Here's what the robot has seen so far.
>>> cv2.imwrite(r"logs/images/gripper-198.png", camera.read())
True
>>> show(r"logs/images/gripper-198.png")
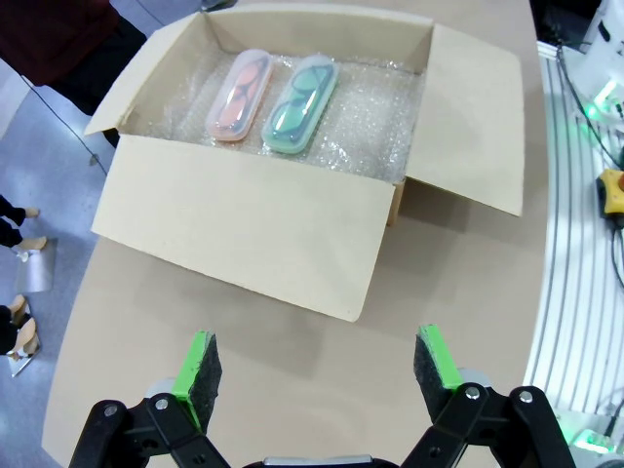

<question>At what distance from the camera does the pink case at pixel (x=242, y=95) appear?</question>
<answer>18.6 inches</answer>
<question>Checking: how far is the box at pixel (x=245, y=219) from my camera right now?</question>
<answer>13.3 inches</answer>
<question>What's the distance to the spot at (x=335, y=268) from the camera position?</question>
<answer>12.3 inches</answer>
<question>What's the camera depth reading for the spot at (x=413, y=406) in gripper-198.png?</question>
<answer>13.2 inches</answer>
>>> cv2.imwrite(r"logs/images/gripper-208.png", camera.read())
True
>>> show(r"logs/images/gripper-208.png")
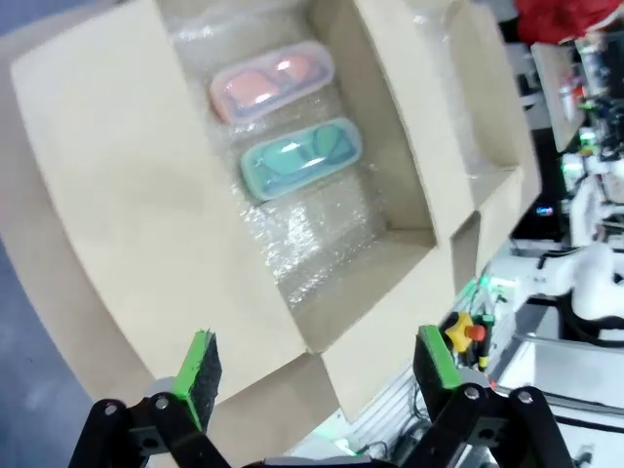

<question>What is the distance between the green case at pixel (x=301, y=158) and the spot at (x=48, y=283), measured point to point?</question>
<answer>11.6 inches</answer>
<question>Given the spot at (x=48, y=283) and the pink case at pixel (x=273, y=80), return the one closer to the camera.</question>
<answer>the spot at (x=48, y=283)</answer>
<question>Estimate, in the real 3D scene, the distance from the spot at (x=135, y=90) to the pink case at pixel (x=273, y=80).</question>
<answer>7.5 inches</answer>
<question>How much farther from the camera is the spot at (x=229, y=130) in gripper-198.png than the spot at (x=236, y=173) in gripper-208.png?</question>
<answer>3.0 inches</answer>
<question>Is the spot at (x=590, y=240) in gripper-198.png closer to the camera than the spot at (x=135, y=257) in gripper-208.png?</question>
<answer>no</answer>
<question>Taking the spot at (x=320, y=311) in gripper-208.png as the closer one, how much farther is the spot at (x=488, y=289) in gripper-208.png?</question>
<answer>23.8 inches</answer>
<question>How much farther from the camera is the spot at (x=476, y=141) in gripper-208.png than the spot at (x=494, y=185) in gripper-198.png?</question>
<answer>12.8 inches</answer>
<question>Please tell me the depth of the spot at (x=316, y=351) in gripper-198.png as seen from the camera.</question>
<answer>14.6 inches</answer>
